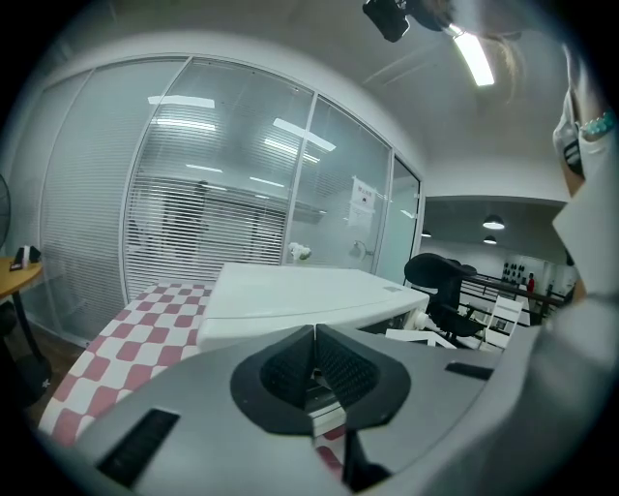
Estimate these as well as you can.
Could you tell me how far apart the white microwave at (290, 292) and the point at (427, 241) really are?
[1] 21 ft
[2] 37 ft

1

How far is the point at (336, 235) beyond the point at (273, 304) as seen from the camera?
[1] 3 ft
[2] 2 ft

1

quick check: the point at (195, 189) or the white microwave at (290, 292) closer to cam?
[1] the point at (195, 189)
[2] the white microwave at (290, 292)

2

